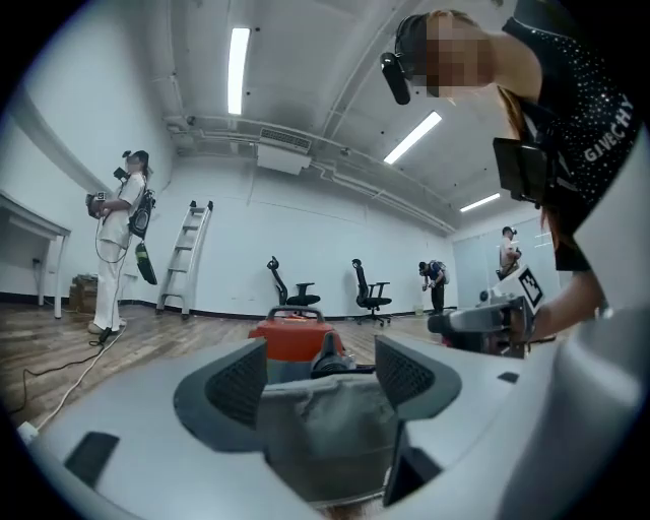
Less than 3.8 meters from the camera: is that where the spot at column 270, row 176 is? yes
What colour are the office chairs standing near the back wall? The office chairs are black.
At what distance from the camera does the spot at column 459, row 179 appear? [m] 3.39 meters
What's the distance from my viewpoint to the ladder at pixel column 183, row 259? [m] 2.02 meters
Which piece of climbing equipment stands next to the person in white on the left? A stepladder
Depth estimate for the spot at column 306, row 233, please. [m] 3.01 meters
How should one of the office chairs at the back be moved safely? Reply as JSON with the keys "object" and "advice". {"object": "office chair", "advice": "Hold it by the backrest and push it slowly, keeping clear of people and cables on the floor."}
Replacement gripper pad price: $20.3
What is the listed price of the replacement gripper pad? $20.3
